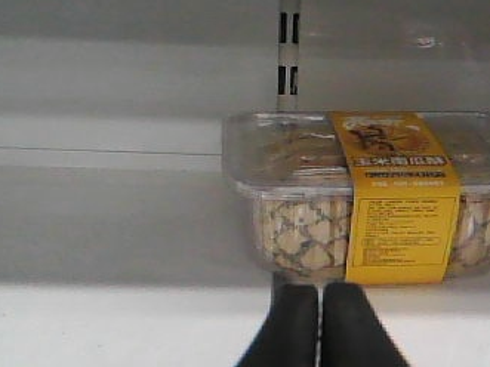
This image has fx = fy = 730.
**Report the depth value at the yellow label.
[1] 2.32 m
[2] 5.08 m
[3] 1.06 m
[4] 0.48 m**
[4] 0.48 m

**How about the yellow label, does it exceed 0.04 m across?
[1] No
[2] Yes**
[2] Yes

